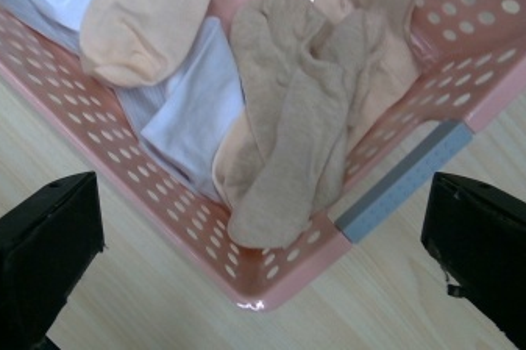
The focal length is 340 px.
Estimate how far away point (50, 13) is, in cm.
23.4
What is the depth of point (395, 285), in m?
0.260
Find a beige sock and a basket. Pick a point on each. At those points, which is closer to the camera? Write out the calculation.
Beige sock: pixel (145, 10), depth: about 22.0 cm
Basket: pixel (489, 19), depth: about 18.3 cm
Comparison: 18.3 < 22.0
Answer: basket
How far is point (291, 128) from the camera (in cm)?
22.6
